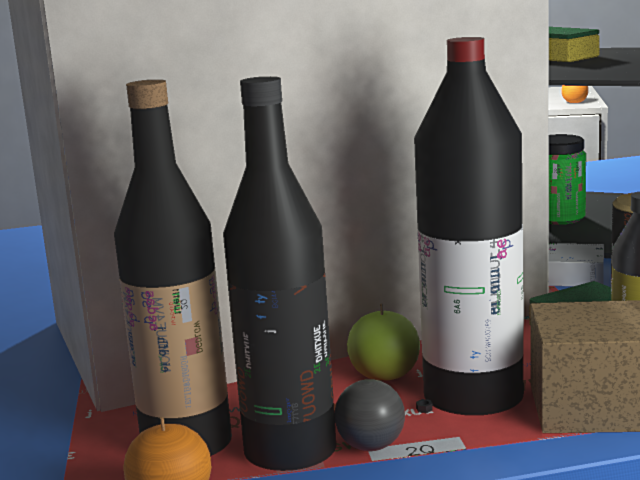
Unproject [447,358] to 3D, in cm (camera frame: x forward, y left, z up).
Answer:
(87.6, -10.7, -10.0)

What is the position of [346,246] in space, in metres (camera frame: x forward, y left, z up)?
(0.988, -0.025, -0.006)

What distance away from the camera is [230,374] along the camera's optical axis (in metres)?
0.98

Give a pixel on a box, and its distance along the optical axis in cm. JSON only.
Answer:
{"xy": [575, 264], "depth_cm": 115.4}

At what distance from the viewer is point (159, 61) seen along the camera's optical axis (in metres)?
0.88

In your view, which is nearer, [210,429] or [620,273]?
[210,429]

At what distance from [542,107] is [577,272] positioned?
8.64 inches

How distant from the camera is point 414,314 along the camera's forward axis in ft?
3.40

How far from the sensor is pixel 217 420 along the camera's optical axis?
2.771 feet

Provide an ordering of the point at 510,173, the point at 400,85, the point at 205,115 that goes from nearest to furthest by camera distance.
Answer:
the point at 510,173
the point at 205,115
the point at 400,85

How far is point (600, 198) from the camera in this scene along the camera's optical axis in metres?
1.47

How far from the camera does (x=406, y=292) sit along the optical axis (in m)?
1.03

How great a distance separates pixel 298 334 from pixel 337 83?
0.874ft

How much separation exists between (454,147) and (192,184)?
0.785 feet

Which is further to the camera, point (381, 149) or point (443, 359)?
point (381, 149)

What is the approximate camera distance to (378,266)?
39.61 inches

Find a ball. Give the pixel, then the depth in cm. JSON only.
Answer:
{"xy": [369, 415], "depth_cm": 80.7}

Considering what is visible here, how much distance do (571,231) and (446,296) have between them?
0.53 metres

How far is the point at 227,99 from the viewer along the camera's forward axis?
90.7 centimetres
